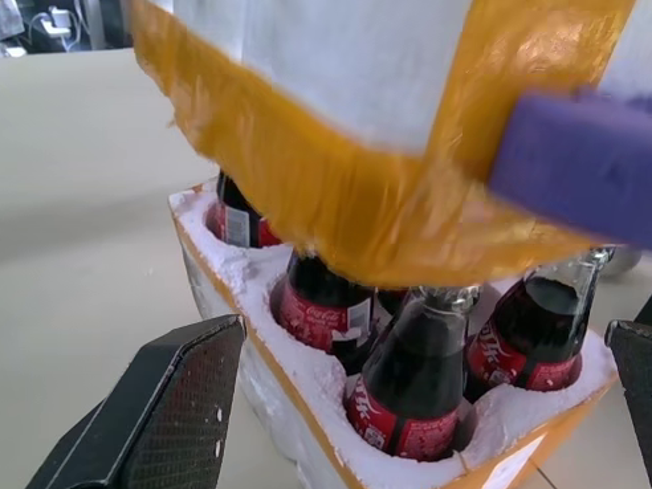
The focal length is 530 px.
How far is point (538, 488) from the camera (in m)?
0.34
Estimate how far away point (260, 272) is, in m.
0.30
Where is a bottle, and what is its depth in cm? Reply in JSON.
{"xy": [404, 400], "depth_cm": 22.2}
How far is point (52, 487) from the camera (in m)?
0.06
